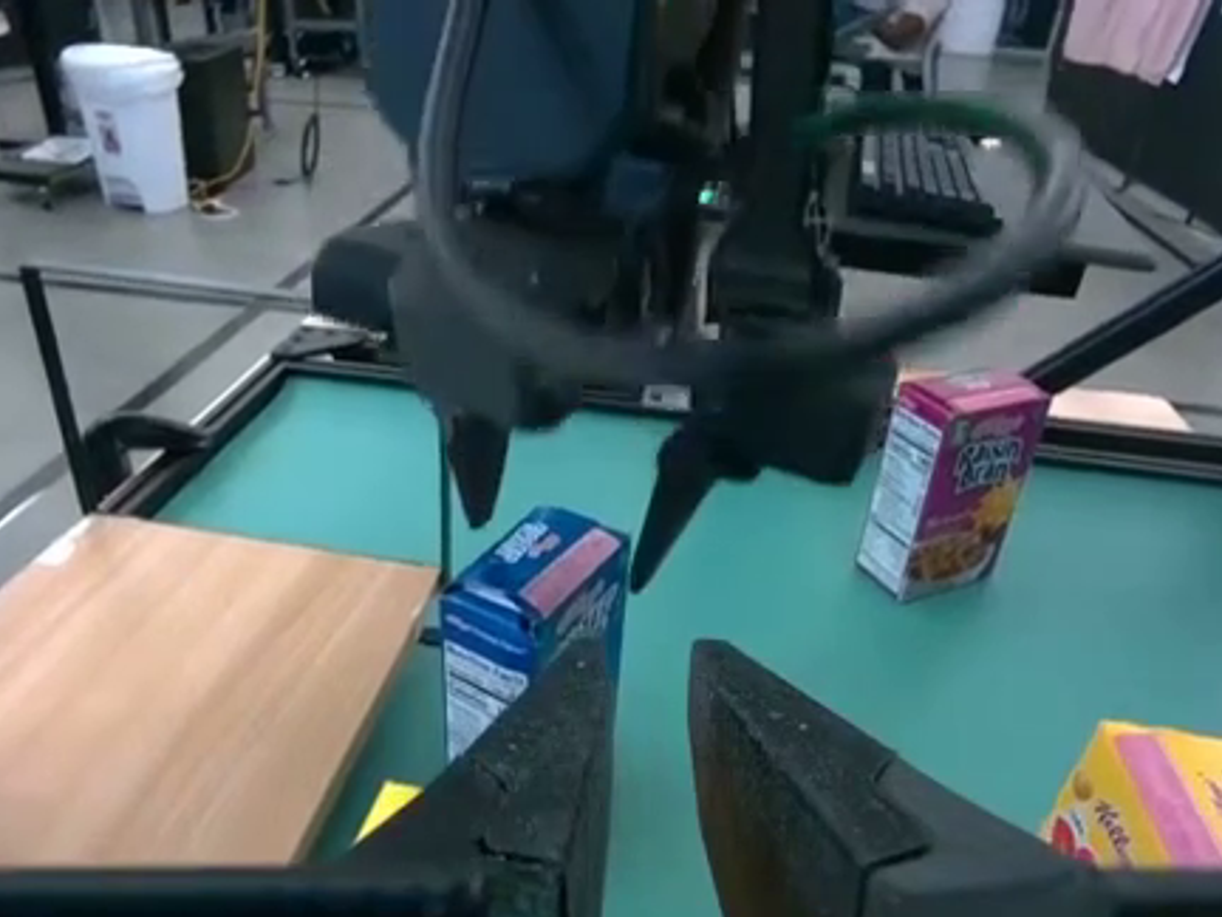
- How long is the pink Raisin Bran cereal box at x=966, y=425 physically?
(A) 24.5cm (B) 12.9cm (C) 3.6cm (D) 6.8cm
- B
- Give me the depth of the blue box at x=538, y=595.
(A) 31.4cm (B) 18.4cm
- A
- Across, is the pink Raisin Bran cereal box at x=966, y=425 bigger than 5cm?
(A) Yes (B) No
- A
- Please compute the straight-line distance between the blue box at x=538, y=595 and the pink Raisin Bran cereal box at x=966, y=425.
(A) 27.8cm (B) 45.0cm
- A
- At what distance from the camera does the pink Raisin Bran cereal box at x=966, y=425 appear?
(A) 10.9cm (B) 98.4cm (C) 47.3cm (D) 22.8cm
- C
